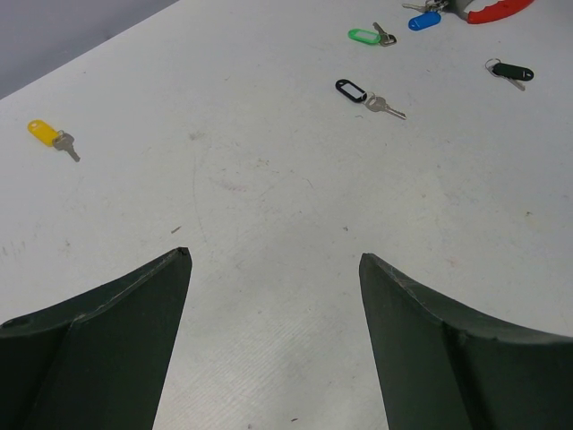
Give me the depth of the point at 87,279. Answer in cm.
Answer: About 37.2 cm.
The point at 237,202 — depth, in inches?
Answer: About 15.7 in.
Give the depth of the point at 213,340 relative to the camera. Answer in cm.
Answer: About 33.4 cm.
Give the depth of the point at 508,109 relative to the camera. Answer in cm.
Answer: About 42.2 cm.
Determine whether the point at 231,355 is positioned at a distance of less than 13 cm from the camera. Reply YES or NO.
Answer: NO.
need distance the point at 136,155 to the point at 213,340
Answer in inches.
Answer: About 9.9 in.
